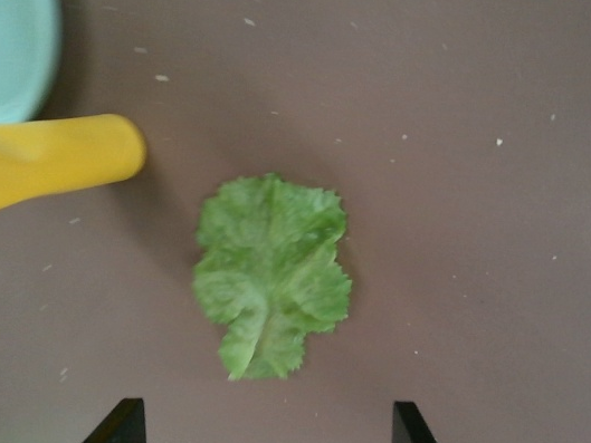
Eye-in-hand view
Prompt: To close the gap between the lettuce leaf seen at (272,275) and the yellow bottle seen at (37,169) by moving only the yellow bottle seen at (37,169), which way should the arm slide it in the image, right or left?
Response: right

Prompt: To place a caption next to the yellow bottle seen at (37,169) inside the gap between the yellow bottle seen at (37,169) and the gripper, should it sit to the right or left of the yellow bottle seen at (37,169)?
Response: right

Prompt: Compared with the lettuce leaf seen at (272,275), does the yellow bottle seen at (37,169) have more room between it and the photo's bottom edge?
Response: yes

